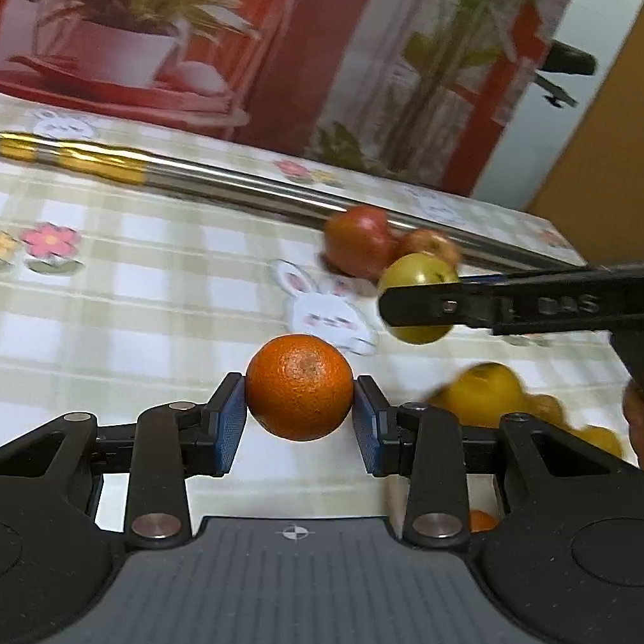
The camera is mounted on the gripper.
Suppose the metal rod at (x=122, y=164) is rotated so it points at the yellow-green fruit at (x=487, y=392). Does it then point right or left in the camera's view?
right

Would you be wrong to say the yellow-green fruit at (x=487, y=392) is in neither the centre nor the right of the picture?
yes

In a mirror-image copy of the picture, is the metal rod at (x=122, y=164) farther left than the orange fruit at (x=299, y=383)?
no

